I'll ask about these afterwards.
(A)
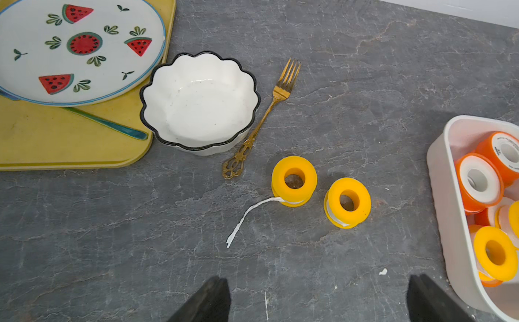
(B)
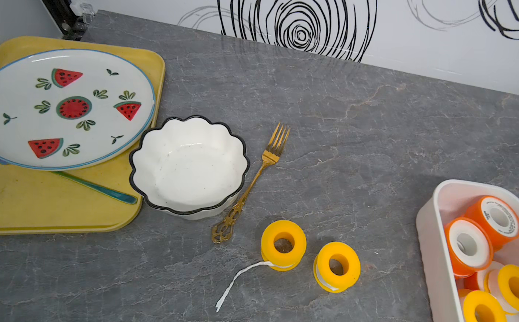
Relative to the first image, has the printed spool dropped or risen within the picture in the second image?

Dropped

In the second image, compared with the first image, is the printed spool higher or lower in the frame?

Lower

